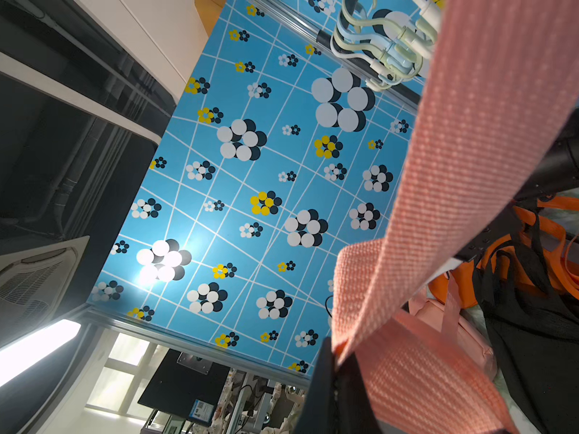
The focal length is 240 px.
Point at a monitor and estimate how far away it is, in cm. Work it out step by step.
Pixel: (176, 386)
Opposite edges: (153, 375), (219, 397)
Size in pixels = √((219 - 153)² + (397 - 375)²) = 70 px
Real size ≈ 23.0 cm
Depth = focal length · real size / size in pixels = 240 · 23.0 / 70 = 78.9 cm
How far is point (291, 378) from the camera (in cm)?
84.4
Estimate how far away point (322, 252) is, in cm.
89.2
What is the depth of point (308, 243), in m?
0.877
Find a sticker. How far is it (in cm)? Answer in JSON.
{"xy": [202, 409], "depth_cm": 81.0}
